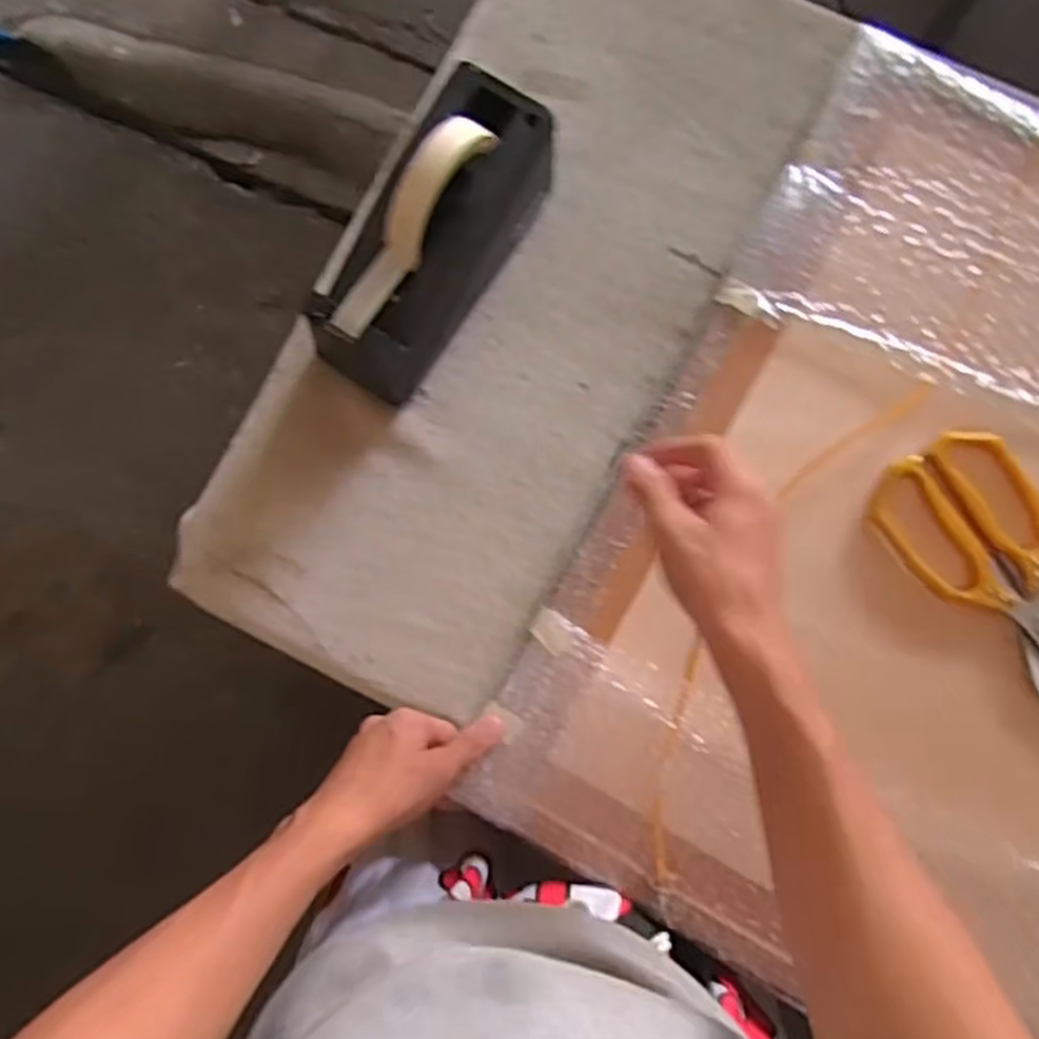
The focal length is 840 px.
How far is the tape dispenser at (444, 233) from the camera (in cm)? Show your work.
Edges: (526, 95), (344, 375)
True size ≈ 22.0 cm
Size in the image = √((526 − 344)² + (375 − 95)²) = 334 px
Depth = focal length × true size / size in the image = 840 × 22.0 / 334 = 55.3 cm
